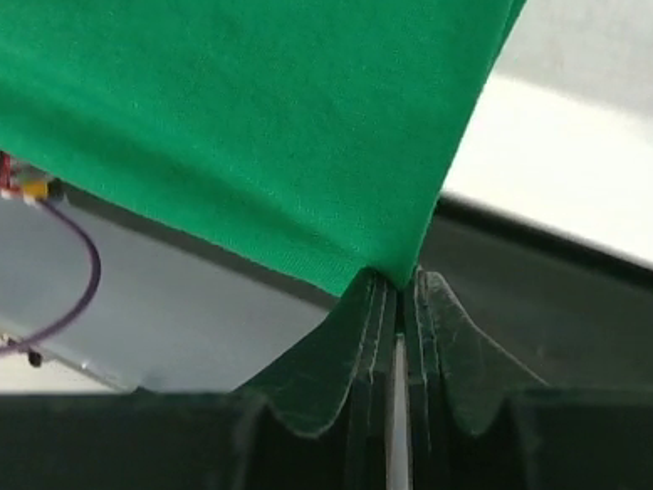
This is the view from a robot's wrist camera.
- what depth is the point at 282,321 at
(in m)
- It's 0.512 meters away.
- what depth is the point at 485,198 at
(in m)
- It's 0.301 meters away.
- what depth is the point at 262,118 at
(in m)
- It's 0.158 meters away.
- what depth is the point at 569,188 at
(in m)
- It's 0.270 meters away.
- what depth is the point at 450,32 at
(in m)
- It's 0.147 meters away.
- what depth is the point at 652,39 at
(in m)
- It's 0.204 meters away.
